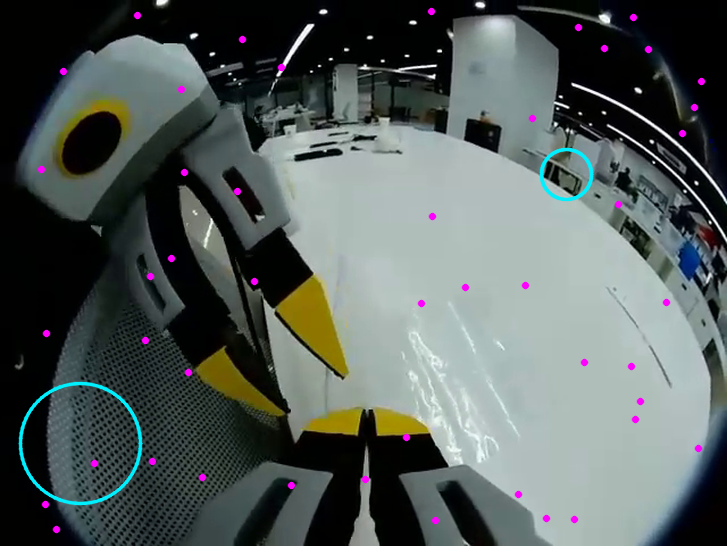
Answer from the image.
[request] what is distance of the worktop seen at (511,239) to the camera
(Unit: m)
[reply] about 0.377 meters
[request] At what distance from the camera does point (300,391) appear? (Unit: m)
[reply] about 0.194 meters
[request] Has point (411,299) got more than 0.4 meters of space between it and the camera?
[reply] no
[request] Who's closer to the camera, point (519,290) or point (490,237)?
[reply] point (519,290)
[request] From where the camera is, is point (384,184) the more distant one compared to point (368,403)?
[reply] yes
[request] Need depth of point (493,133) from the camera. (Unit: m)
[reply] about 1.706 meters
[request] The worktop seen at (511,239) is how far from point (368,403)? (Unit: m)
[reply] about 0.379 meters
